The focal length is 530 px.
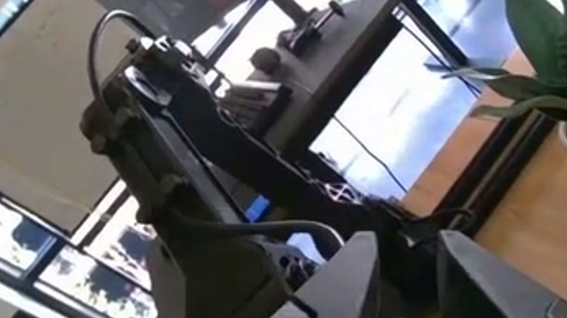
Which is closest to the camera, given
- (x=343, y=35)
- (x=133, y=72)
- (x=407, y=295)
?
(x=133, y=72)

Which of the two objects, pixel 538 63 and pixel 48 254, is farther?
pixel 48 254

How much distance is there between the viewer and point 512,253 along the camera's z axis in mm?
553

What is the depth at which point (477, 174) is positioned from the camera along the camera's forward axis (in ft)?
2.175

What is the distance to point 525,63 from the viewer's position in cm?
77.4

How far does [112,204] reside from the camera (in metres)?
3.407

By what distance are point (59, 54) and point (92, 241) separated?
3.700ft

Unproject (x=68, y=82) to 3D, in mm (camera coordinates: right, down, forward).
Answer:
(-1204, -434, 3222)

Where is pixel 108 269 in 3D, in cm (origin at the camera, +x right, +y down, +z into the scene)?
(-107.2, 69.3, 351.1)

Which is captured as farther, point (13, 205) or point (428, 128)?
point (13, 205)

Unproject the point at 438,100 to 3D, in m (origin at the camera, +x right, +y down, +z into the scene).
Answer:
(0.843, -0.317, 2.795)

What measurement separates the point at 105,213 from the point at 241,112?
252.7 cm

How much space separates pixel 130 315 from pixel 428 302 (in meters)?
3.311

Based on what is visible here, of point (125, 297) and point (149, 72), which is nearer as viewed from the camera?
point (149, 72)

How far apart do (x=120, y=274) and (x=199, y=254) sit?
11.224ft

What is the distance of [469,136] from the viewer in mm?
755

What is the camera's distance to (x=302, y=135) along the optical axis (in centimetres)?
96.6

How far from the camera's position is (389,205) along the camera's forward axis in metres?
0.598

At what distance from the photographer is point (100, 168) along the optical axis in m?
3.356

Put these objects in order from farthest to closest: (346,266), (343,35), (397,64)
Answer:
(397,64), (343,35), (346,266)

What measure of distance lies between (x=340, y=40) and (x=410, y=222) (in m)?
0.529

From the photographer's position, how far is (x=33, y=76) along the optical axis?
3.182 metres

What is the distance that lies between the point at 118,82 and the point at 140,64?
0.038 meters
